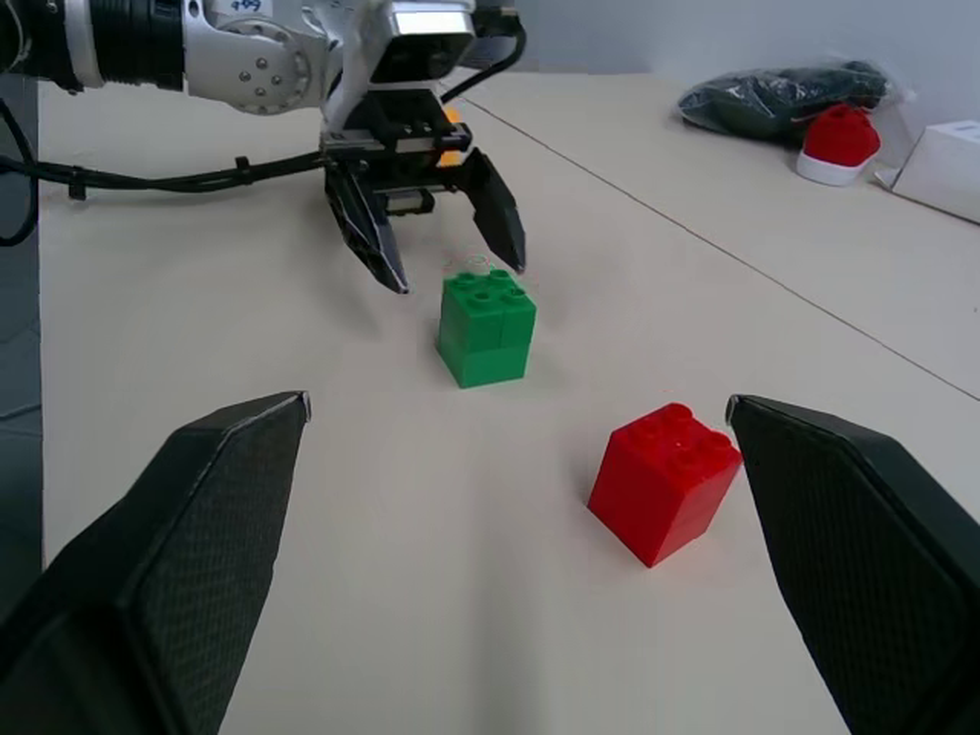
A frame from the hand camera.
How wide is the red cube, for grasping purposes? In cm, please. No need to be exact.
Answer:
5
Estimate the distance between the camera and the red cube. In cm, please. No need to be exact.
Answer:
18
